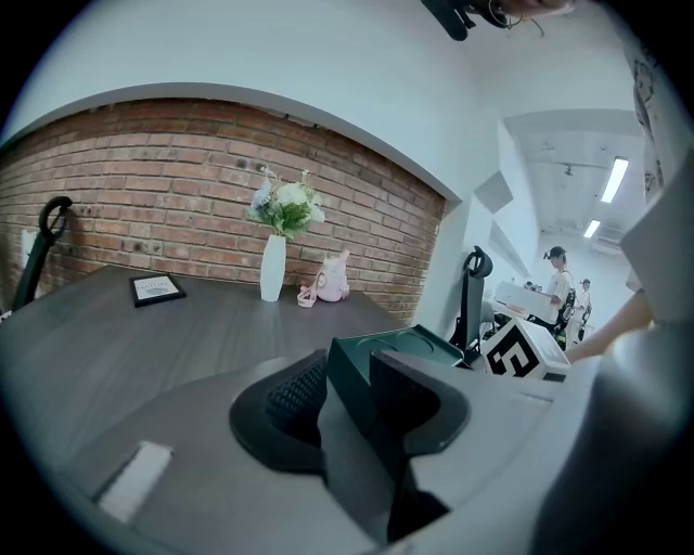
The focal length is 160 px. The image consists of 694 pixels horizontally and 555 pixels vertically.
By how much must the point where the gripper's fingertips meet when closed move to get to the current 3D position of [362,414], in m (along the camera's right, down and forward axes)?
(0.009, 0.133, 0.068)

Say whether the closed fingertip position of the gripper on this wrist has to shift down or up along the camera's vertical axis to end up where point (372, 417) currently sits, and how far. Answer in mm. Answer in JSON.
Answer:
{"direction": "down", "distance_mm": 124}

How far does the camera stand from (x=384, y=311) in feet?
2.113

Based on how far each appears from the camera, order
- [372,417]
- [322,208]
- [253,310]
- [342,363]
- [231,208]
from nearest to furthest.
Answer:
[372,417] → [342,363] → [253,310] → [231,208] → [322,208]

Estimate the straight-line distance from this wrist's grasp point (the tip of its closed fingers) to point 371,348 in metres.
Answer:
0.186

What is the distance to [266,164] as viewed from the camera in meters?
0.496

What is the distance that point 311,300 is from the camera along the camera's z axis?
0.543m

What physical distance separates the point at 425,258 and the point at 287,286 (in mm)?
849

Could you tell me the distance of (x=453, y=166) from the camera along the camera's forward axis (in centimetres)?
73.3

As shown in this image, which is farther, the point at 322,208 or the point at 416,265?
the point at 416,265

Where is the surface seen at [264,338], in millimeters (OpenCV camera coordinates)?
(-187, 140, 319)

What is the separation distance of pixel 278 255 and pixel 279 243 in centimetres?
3.7

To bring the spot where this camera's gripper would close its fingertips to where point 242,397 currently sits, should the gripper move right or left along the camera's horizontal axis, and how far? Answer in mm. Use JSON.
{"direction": "left", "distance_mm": 53}

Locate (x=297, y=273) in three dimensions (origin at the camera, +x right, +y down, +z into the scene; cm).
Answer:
(-21.9, -0.4, 66.8)

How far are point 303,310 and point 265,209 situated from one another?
320 mm

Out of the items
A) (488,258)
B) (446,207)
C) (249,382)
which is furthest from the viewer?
(446,207)

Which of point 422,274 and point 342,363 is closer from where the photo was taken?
point 342,363

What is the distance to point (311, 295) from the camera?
59.0 cm

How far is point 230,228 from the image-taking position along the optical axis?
505mm

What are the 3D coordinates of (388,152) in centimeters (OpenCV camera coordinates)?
(16.7, -52.7, 59.7)

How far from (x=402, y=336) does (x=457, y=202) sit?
38.88 inches

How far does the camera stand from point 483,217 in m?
0.895

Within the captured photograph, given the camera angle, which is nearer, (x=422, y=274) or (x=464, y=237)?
(x=464, y=237)

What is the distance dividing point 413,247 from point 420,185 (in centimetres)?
36.7

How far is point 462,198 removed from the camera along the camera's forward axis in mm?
837

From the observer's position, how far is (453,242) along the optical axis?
0.902 meters

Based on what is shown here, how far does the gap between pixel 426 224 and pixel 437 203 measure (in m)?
0.178
